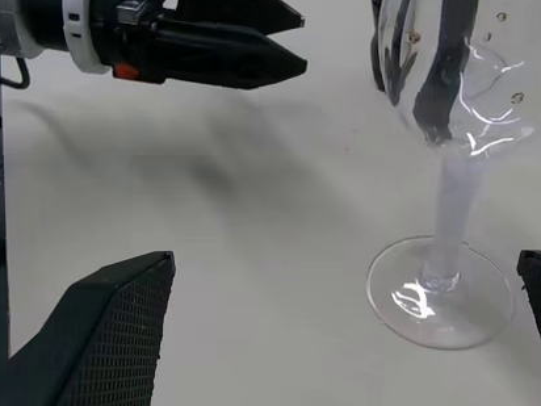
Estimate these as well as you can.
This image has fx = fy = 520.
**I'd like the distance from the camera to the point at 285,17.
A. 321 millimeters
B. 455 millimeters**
A. 321 millimeters

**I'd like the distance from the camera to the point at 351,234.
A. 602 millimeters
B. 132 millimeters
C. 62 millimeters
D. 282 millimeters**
D. 282 millimeters

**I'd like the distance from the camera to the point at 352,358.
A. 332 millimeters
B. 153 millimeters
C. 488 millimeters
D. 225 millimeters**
D. 225 millimeters

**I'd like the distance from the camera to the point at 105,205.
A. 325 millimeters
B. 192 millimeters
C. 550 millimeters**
A. 325 millimeters

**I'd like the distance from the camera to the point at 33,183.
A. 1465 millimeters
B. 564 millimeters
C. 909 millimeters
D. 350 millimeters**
D. 350 millimeters

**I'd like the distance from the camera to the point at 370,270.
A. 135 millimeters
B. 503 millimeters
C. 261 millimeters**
C. 261 millimeters

